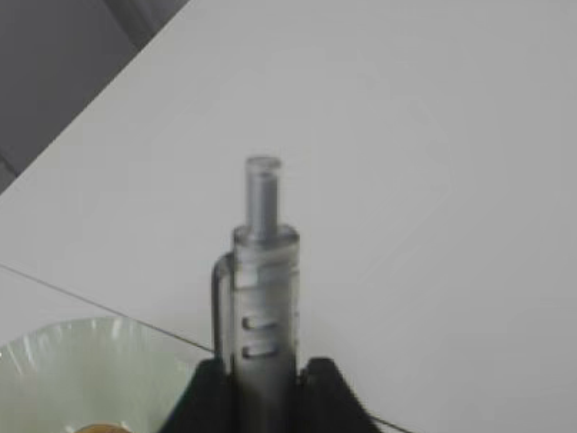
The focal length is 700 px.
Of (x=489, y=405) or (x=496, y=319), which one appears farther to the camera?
(x=496, y=319)

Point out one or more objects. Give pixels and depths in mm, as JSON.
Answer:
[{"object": "barrel", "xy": [263, 332], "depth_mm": 108}]

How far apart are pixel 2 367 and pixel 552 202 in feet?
1.058

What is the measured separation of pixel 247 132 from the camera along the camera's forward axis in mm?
575

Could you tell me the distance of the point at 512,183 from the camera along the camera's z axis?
1.327ft

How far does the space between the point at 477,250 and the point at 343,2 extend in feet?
1.187

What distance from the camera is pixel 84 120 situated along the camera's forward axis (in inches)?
29.29

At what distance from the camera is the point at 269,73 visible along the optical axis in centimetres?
63.1

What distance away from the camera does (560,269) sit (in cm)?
34.9

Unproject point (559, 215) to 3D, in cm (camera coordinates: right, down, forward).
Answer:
(14.2, -0.1, 37.4)

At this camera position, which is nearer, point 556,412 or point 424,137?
point 556,412

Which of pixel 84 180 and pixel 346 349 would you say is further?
pixel 84 180

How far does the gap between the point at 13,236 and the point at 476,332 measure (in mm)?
446

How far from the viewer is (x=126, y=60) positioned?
1.313m

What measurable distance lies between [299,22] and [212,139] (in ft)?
0.543

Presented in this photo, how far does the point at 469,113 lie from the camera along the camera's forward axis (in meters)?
0.467

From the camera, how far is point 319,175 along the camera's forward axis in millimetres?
490

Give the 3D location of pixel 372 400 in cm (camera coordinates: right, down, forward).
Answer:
(4.1, 9.0, 34.3)
